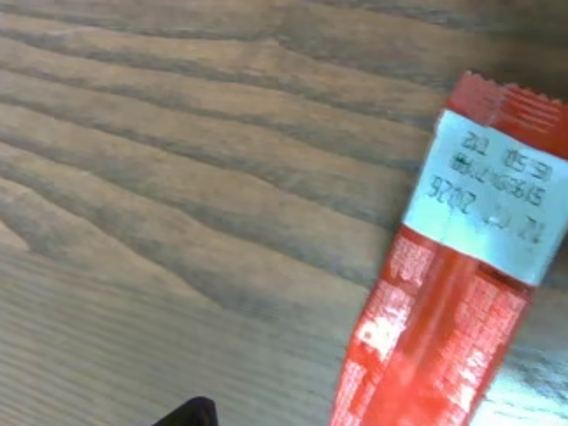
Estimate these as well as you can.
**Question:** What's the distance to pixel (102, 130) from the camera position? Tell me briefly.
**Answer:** The distance between the lens and pixel (102, 130) is 17.7 cm.

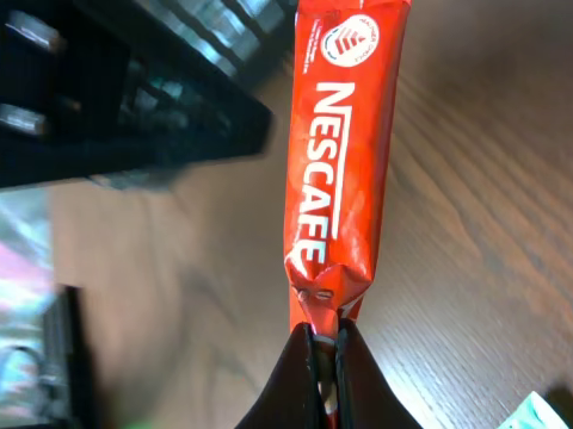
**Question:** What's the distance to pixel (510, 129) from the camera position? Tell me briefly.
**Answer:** The distance between the lens and pixel (510, 129) is 24.4 cm.

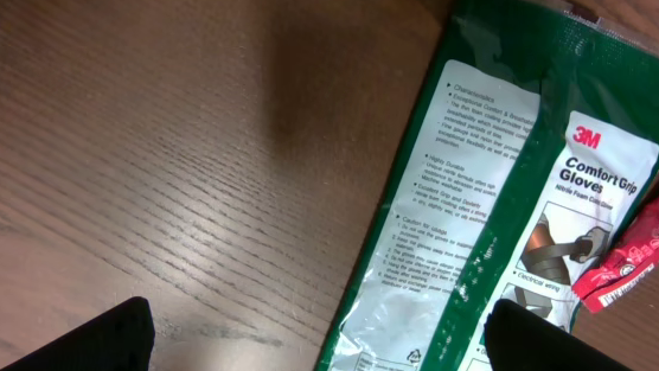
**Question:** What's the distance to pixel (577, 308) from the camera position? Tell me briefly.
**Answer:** The distance between the lens and pixel (577, 308) is 21.8 cm.

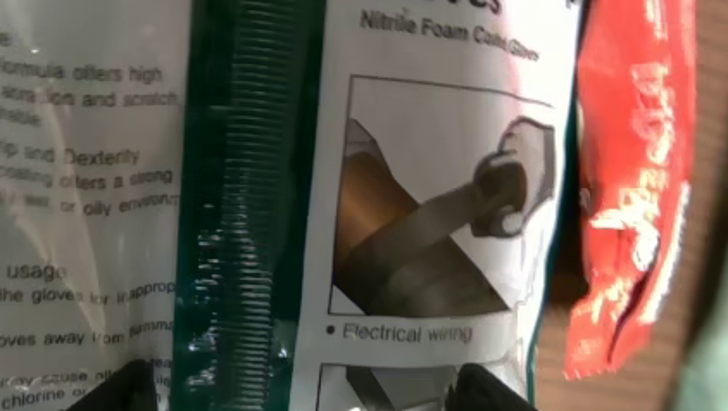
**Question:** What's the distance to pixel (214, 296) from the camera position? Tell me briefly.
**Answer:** The distance between the lens and pixel (214, 296) is 8.6 cm.

